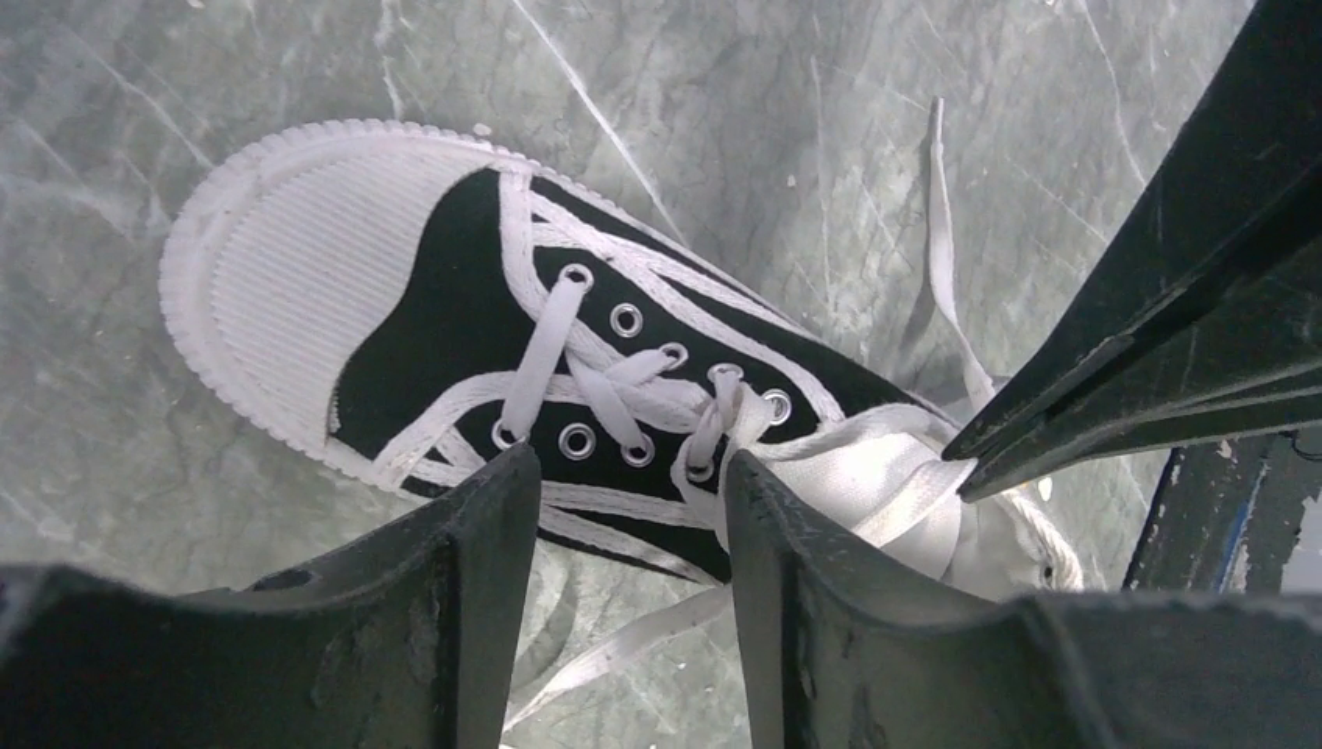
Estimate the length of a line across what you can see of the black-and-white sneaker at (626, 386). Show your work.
Physical size ≈ 22.6 cm
Opposite edges: (178, 221), (1067, 549)
Apparent size = √((1067 - 178)² + (549 - 221)²) = 948 px
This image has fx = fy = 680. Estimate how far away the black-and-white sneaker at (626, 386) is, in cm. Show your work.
Distance = focal length × physical size / apparent size = 680 × 22.6 / 948 = 16.2 cm
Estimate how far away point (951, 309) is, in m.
0.272
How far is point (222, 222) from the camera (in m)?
0.141
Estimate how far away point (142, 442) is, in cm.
16.8
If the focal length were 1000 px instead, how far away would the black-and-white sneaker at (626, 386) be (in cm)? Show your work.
Distance = focal length × physical size / apparent size = 1000 × 22.6 / 948 = 23.8 cm
